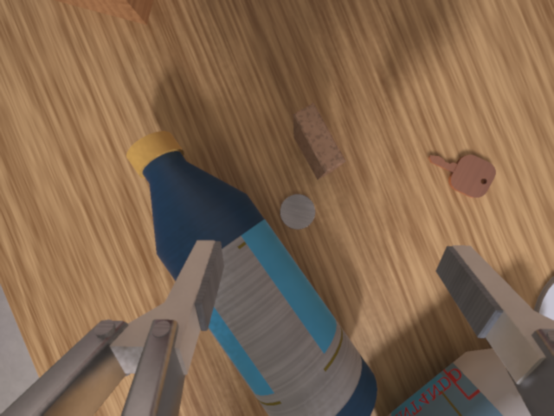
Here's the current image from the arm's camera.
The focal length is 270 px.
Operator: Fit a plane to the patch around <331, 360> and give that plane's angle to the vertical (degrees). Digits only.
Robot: 47
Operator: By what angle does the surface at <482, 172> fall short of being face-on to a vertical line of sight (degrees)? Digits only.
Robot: 0
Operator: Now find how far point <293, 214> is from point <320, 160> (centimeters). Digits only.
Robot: 6.2
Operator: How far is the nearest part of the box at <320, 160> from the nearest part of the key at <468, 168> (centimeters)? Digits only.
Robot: 6.5
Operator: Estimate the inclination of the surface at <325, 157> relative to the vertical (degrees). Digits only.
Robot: 90
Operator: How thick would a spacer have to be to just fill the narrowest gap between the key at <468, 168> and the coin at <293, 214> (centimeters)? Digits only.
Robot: 8.4
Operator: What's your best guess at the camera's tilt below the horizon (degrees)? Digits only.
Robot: 86
